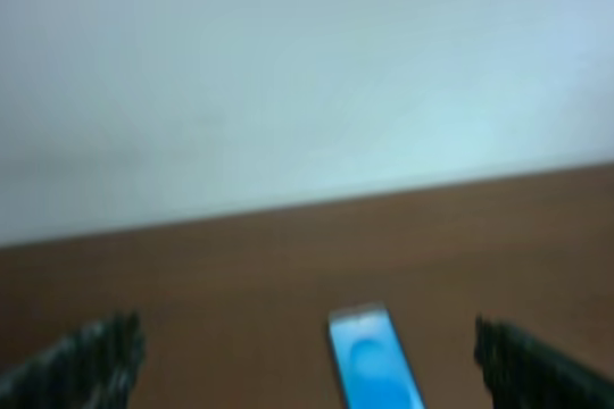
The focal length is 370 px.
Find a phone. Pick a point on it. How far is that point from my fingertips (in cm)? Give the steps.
Where the fingertips would meet: at (313, 335), depth: about 9.5 cm
Phone: at (378, 381), depth: about 39.0 cm
Forward = object depth - fingertip depth = 39.0 - 9.5 = 29.5 cm
Right of the fingertips: about 6.6 cm
Down from the fingertips: about 15.3 cm
Total distance = sqrt(forward^2 + right^2 + down^2) = sqrt(29.5^2 + 6.6^2 + 15.3^2) = 33.9 cm
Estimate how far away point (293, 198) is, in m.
0.607
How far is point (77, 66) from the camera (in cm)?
42.0
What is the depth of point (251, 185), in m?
0.580
